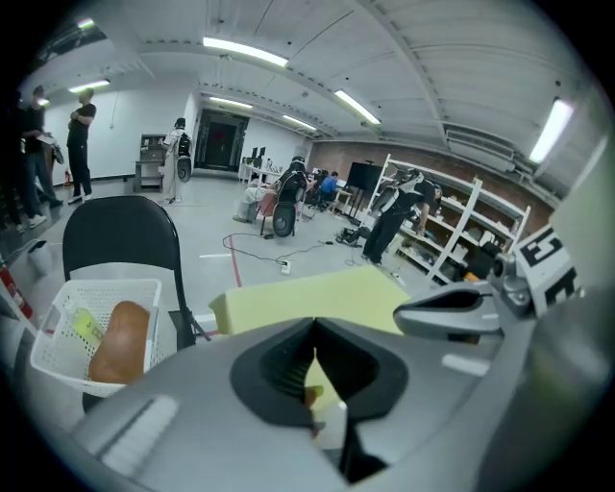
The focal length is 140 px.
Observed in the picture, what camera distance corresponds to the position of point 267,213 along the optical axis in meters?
1.799

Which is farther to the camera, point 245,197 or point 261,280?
point 245,197

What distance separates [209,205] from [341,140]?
4.865 m

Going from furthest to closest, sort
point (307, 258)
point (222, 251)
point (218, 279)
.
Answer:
point (307, 258), point (222, 251), point (218, 279)

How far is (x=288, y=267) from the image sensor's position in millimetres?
1406

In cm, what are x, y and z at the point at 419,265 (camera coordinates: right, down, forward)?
(229.3, 41.7, 269.4)

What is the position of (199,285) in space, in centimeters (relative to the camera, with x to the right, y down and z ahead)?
(-86.3, 30.3, 92.3)

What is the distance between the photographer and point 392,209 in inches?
66.82

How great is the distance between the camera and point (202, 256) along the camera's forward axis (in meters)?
1.199

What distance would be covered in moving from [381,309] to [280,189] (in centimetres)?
151.4

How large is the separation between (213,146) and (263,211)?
200.91 inches

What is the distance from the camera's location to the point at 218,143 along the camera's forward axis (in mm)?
4219

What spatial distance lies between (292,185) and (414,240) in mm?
2929

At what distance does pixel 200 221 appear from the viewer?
171.7cm

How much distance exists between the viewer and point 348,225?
142.70 inches

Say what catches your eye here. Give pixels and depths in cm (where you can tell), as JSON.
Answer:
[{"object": "table", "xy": [317, 293], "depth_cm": 65.5}, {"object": "basket", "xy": [53, 332]}]

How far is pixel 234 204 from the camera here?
266.3cm

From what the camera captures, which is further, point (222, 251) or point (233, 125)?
point (233, 125)
